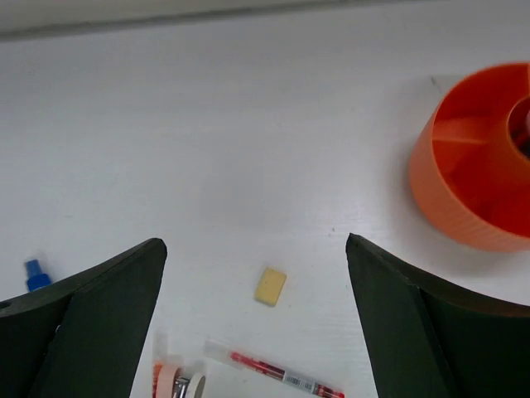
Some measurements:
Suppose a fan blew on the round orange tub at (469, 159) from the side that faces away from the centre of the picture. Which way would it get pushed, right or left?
Left

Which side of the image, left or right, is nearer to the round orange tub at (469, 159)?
Right

